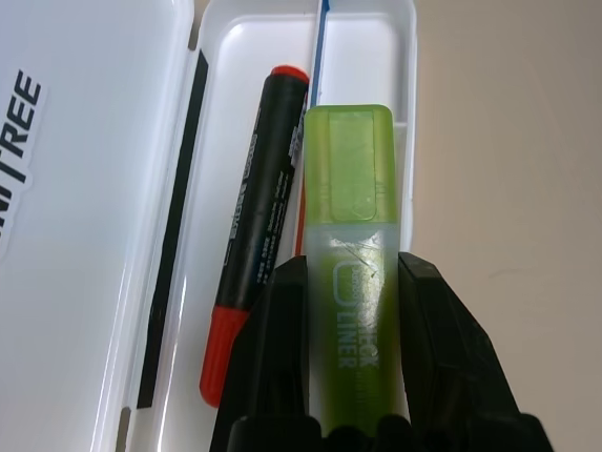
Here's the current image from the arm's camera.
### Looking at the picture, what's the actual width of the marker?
0.017 meters

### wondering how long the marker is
0.126 meters

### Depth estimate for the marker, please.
0.144 meters

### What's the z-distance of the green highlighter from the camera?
0.104 meters

